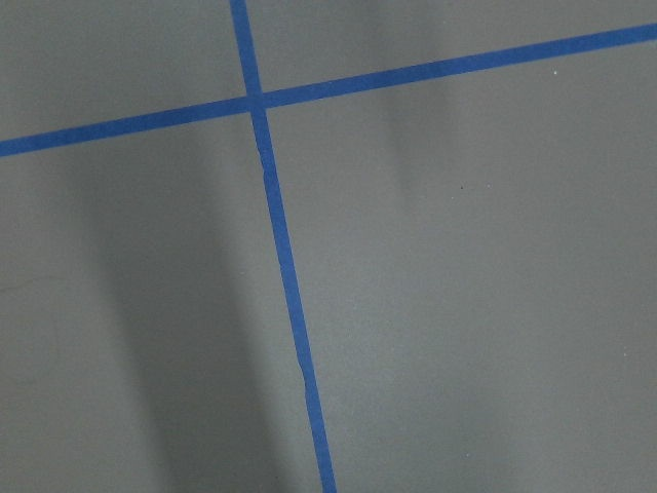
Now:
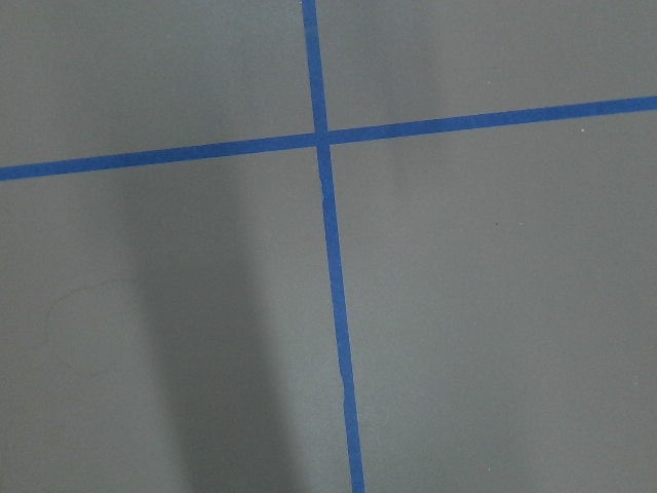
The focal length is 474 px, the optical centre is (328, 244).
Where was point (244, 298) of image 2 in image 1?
[185, 289]
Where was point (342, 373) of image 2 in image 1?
[301, 363]
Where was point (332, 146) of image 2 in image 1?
[268, 110]
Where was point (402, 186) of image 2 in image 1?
[353, 151]
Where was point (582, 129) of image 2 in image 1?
[557, 71]
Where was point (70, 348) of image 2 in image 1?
[1, 355]
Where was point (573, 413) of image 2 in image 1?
[557, 390]
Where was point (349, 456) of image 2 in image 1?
[316, 450]
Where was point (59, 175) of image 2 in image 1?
out of view
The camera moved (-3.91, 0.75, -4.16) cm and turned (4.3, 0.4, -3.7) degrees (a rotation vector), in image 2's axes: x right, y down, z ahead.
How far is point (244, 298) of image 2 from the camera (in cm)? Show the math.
Same point in image 1: (185, 289)
Lens distortion: small
Without the rotation = (185, 289) rotated by (-4.3, -0.4, 3.7) degrees = (176, 316)
Shift in x = 176 − 244 = -68 px
Pixels from centre = 176 − 328 = -152 px
Depth = (focal length × move right − pixels from centre × move ahead) ÷ shift = (474 × (-3.91) − (-152) × (-4.16)) ÷ (-68) = (-1853.34 − 632.32) ÷ (-68) = -2485.66 ÷ (-68) = 36.6 cm
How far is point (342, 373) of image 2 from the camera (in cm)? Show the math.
Same point in image 1: (301, 363)
Lens distortion: small
Without the rotation = (301, 363) rotated by (-4.3, -0.4, 3.7) degrees = (288, 399)
Shift in x = 288 − 342 = -54 px
Pixels from centre = 288 − 328 = -40 px
Depth = (focal length × move right − pixels from centre × move ahead) ÷ shift = (474 × (-3.91) − (-40) × (-4.16)) ÷ (-54) = (-1853.34 − 166.4) ÷ (-54) = -2019.74 ÷ (-54) = 37.4 cm
